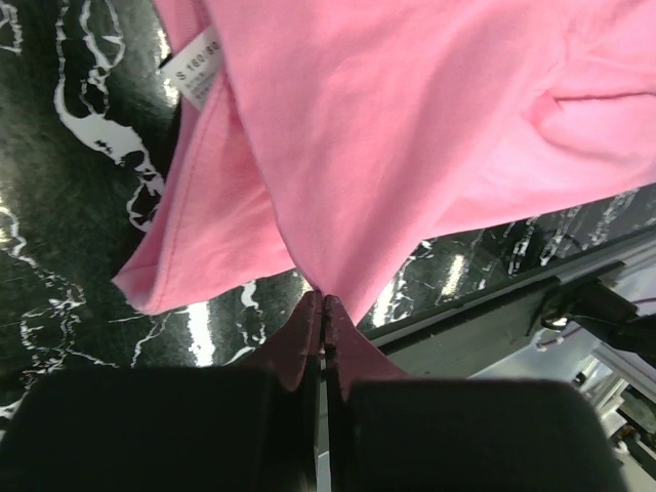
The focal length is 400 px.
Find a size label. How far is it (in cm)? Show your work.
Position in the image: (192, 69)
Endpoints: (179, 90), (221, 51)
Apparent size = sqrt((221 - 179)^2 + (90 - 51)^2) = 57 px
Physical size: about 2.1 cm
Distance from the camera = focal length * physical size / apparent size = 400 * 2.1 / 57 = 14.7 cm
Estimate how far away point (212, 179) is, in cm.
17.2
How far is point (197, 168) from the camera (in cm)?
16.5
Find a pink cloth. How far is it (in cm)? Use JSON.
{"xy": [365, 128], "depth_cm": 18.9}
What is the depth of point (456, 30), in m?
0.19
